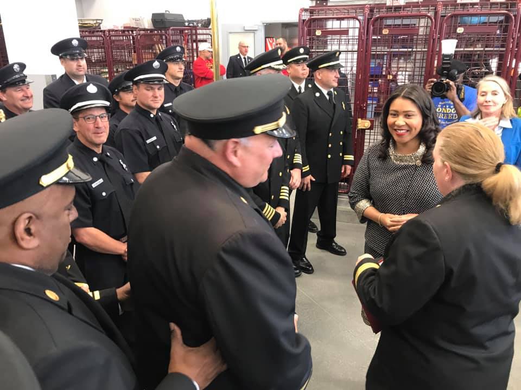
From pixel 335,289 to the smiling woman in patterned dress @ 398,168 it is 1.62m.
The smiling woman in patterned dress @ 398,168 appears at a camera distance of 3.74m.
Pixel 305,136 and pixel 39,167 differ in depth, and the closer of them is pixel 39,167.
